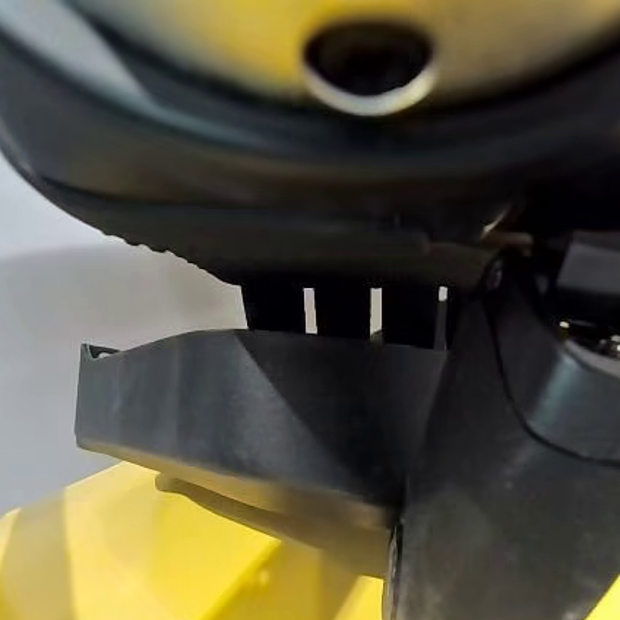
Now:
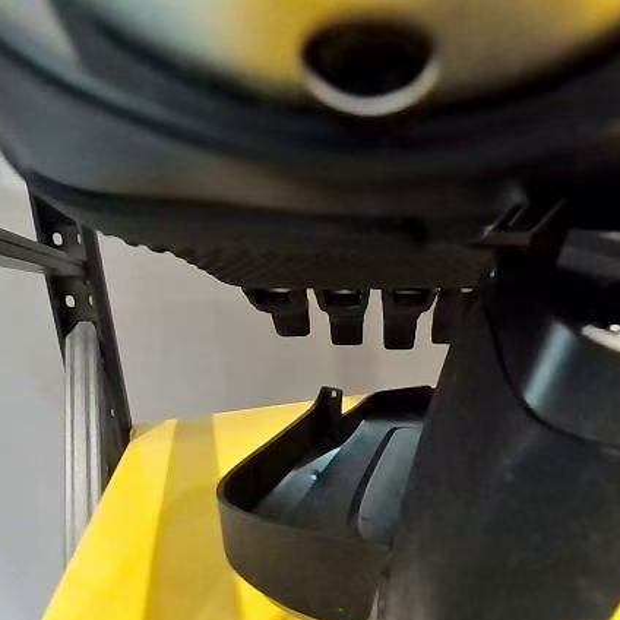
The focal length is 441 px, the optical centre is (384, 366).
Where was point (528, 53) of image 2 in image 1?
on the gripper
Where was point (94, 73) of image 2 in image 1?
on the gripper
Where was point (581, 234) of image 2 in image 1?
on the gripper
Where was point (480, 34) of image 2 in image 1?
on the gripper
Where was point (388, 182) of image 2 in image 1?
on the gripper
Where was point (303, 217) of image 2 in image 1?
on the gripper
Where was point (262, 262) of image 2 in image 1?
on the gripper
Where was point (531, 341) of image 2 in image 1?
on the gripper
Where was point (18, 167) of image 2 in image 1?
on the gripper
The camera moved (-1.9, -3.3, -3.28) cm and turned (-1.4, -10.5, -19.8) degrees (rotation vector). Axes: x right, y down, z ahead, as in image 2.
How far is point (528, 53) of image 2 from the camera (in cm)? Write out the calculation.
Match in image 1: it moves with the camera, so can't triangulate
Depth by eye ≈ 4.5 cm
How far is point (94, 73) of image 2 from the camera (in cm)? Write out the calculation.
Match in image 1: it moves with the camera, so can't triangulate
Depth by eye ≈ 4.6 cm
